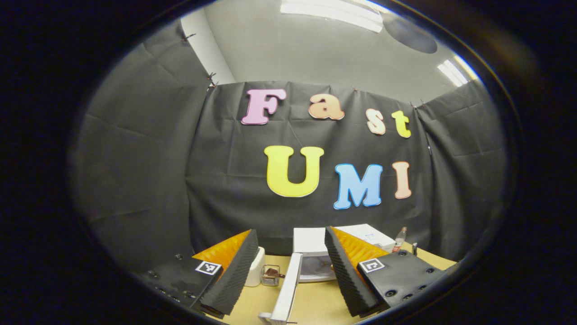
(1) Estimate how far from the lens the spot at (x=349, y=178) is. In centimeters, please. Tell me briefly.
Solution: The spot at (x=349, y=178) sits 85.1 cm from the camera.
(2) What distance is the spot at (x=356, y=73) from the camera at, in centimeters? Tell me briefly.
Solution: The distance between the lens and the spot at (x=356, y=73) is 167.5 cm.
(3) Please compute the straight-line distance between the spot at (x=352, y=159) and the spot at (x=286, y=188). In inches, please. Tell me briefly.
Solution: The spot at (x=352, y=159) and the spot at (x=286, y=188) sit about 18.6 in from each other.
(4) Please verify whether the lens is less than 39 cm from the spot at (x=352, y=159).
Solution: no
